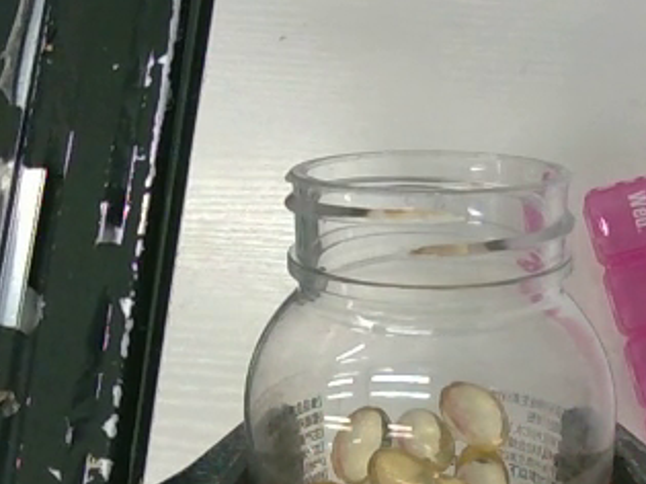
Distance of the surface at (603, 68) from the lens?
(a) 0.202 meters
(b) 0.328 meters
b
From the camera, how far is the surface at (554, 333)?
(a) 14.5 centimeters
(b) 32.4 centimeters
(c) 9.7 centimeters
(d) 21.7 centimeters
c
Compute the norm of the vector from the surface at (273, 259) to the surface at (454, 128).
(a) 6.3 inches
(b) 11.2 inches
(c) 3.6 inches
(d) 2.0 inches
c
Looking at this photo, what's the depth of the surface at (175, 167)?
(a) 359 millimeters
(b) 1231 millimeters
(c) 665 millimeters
a
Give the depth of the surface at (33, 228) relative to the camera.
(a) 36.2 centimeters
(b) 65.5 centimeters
a
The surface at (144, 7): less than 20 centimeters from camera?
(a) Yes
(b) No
b
